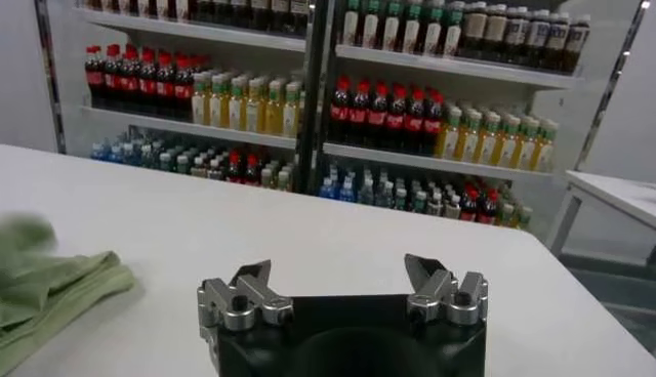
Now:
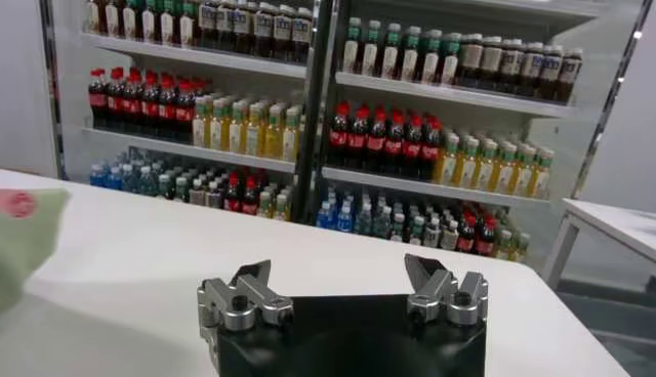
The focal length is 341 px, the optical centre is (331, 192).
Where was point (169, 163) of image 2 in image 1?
[170, 142]
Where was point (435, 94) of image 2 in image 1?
[437, 67]
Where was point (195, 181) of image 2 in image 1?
[196, 160]
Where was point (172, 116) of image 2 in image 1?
[171, 93]
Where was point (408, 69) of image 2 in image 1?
[410, 40]
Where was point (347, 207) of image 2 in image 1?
[349, 183]
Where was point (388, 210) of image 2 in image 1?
[390, 185]
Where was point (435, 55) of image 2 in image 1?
[437, 26]
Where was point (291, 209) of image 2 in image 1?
[293, 187]
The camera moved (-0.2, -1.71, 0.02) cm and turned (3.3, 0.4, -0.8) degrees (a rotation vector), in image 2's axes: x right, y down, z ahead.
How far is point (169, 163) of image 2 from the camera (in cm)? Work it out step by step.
Match in image 1: (170, 142)
Lens distortion: small
Corrected for the turn = (170, 142) rotated by (-3.3, -0.4, 0.8) degrees = (169, 160)
Parallax in y = 160 - 163 = -3 px, too small to triangulate
Depth by eye ~ 156.9 cm
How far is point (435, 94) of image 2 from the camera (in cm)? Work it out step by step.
Match in image 1: (437, 67)
Lens distortion: small
Corrected for the turn = (437, 67) rotated by (-3.3, -0.4, 0.8) degrees = (434, 91)
Parallax in y = 91 - 94 = -3 px, too small to triangulate
Depth by eye ~ 122.5 cm
